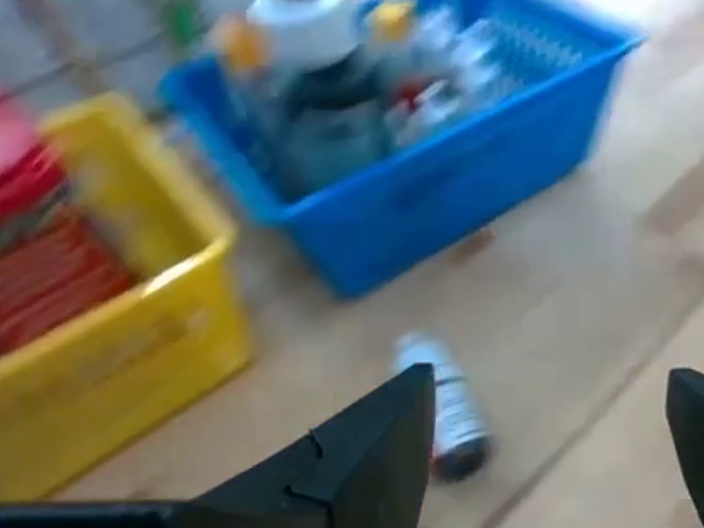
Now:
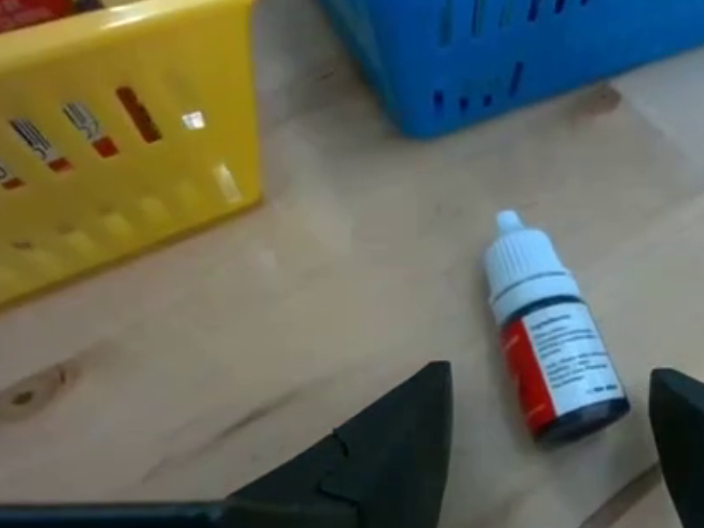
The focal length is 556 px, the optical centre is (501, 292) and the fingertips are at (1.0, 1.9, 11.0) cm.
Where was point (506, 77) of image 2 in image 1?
[408, 243]
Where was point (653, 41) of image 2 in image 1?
[506, 196]
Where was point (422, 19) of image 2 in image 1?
[347, 224]
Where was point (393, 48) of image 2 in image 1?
[327, 245]
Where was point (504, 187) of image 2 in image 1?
[413, 318]
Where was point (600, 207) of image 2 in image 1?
[479, 316]
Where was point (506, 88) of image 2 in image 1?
[409, 250]
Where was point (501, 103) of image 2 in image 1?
[407, 261]
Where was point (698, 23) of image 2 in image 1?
[535, 175]
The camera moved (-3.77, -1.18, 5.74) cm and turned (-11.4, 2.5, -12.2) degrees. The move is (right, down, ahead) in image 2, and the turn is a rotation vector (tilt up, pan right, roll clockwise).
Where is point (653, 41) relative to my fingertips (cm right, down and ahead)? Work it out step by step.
Match in image 1: (506, 196)
Lens distortion: small
Corrected for the turn = (506, 196) rotated by (11.4, -2.5, 12.2) degrees = (515, 78)
Disparity in x = 515 − 653 = -138 px
Pixels from centre = 515 − 501 = 14 px
Depth = (focal length × move right − pixels from centre × move ahead) ÷ disparity = (556 × (-3.77) − 14 × 5.74) ÷ (-138) = (-2096.12 − 80.36) ÷ (-138) = -2176.48 ÷ (-138) = 15.8 cm
Right of the camera = (x − centre x) × depth ÷ focal length = (653 − 501) × 15.8 ÷ 556 = 4.3 cm
Down from the camera = (y − centre y) × depth ÷ focal length = (41 − 292) × 15.8 ÷ 556 = -7.1 cm
From the fingertips = (right, down, depth) − fingertips = (4.3, -7.1, 15.8) − (1.0, 1.9, 11.0) = (3.3, -9.0, 4.8) cm
Would closing now pinch that exact spot? no
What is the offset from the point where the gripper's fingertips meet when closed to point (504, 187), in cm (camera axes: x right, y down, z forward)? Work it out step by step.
Match in image 1: (413, 318)
Lens distortion: small
Corrected for the turn = (413, 318) rotated by (11.4, -2.5, 12.2) degrees = (395, 185)
Disparity in x = 395 − 504 = -109 px
Pixels from centre = 395 − 501 = -106 px
Depth = (focal length × move right − pixels from centre × move ahead) ÷ disparity = (556 × (-3.77) − (-106) × 5.74) ÷ (-109) = (-2096.12 − (-608.44)) ÷ (-109) = -1487.68 ÷ (-109) = 13.6 cm
Right of the camera = (x − centre x) × depth ÷ focal length = (504 − 501) × 13.6 ÷ 556 = 0.1 cm
Down from the camera = (y − centre y) × depth ÷ focal length = (187 − 292) × 13.6 ÷ 556 = -2.6 cm
From the fingertips = (right, down, depth) − fingertips = (0.1, -2.6, 13.6) − (1.0, 1.9, 11.0) = (-0.9, -4.5, 2.6) cm
Would closing now pinch that exact spot? no
